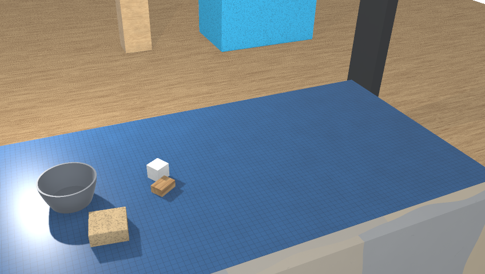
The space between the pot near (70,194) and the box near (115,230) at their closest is 4.2 centimeters.
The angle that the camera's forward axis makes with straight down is 58°.
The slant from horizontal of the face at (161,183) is 0°.
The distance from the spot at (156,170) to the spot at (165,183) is 4.2 centimeters.
